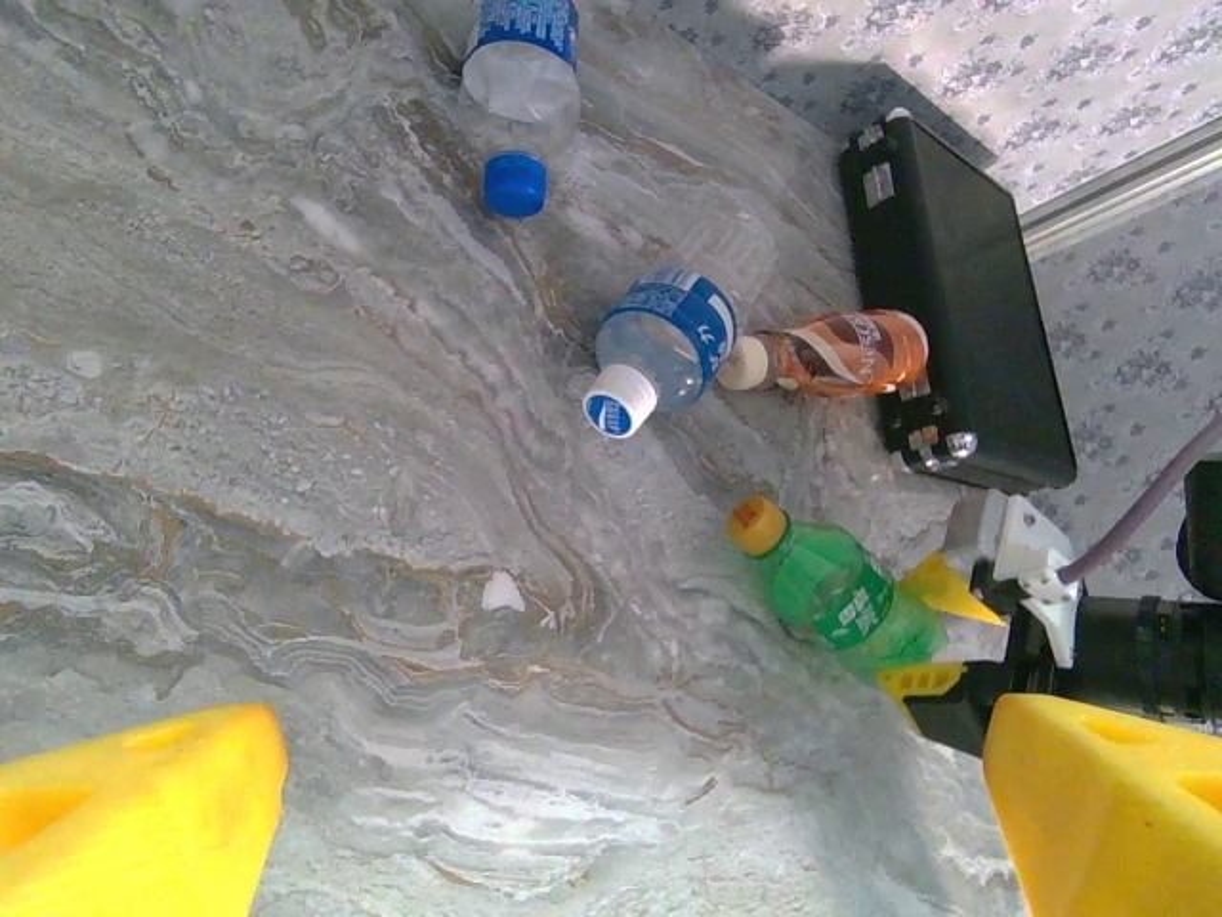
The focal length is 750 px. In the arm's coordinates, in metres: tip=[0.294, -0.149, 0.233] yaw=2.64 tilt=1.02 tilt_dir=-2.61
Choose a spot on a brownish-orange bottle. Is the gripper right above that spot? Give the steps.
Brownish-orange bottle: at (871, 352)
Spot straight below the gripper: (218, 751)
Offset right in the picture ≈ 0.330 m
Offset up in the picture ≈ 0.243 m
Picture right, in the arm's axes = (cos(yaw), sin(yaw)) = (cos(2.64), sin(2.64)) = (-0.877, 0.481)
Picture up, in the arm's axes = (-sin(yaw), cos(yaw)) = (-0.481, -0.877)
Move = offset right × picture right + offset up × picture up = 0.330 × (-0.877, 0.481) + 0.243 × (-0.481, -0.877) = (-0.406, -0.054) m
Target = tip + move = (0.294, -0.149) + (-0.406, -0.054) = (-0.112, -0.203) m
Length of the move = √((-0.406)² + (-0.054)²) = 0.410 m
Lined up (within 0.02 m)? 0.410 ≥ 0.02, so no
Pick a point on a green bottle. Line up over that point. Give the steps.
Green bottle: at (833, 597)
Spot straight below the gripper: (218, 751)
Offset right in the picture ≈ 0.281 m
Offset up in the picture ≈ 0.080 m
Picture right, in the arm's axes = (cos(yaw), sin(yaw)) = (cos(2.64), sin(2.64)) = (-0.877, 0.481)
Picture up, in the arm's axes = (-sin(yaw), cos(yaw)) = (-0.481, -0.877)
Move = offset right × picture right + offset up × picture up = 0.281 × (-0.877, 0.481) + 0.080 × (-0.481, -0.877) = (-0.285, 0.065) m
Target = tip + move = (0.294, -0.149) + (-0.285, 0.065) = (0.009, -0.084) m
Length of the move = √((-0.285)² + 0.065²) = 0.292 m
Lined up before moving (within 0.02 m)? 0.292 ≥ 0.02, so no
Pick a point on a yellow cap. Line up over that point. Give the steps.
Yellow cap: at (757, 524)
Spot straight below the gripper: (218, 751)
Offset right in the picture ≈ 0.244 m
Offset up in the picture ≈ 0.119 m
Picture right, in the arm's axes = (cos(yaw), sin(yaw)) = (cos(2.64), sin(2.64)) = (-0.877, 0.481)
Picture up, in the arm's axes = (-sin(yaw), cos(yaw)) = (-0.481, -0.877)
Move = offset right × picture right + offset up × picture up = 0.244 × (-0.877, 0.481) + 0.119 × (-0.481, -0.877) = (-0.271, 0.013) m
Target = tip + move = (0.294, -0.149) + (-0.271, 0.013) = (0.023, -0.136) m
Length of the move = √((-0.271)² + 0.013²) = 0.271 m
Lined up before moving (within 0.02 m)? 0.271 ≥ 0.02, so no
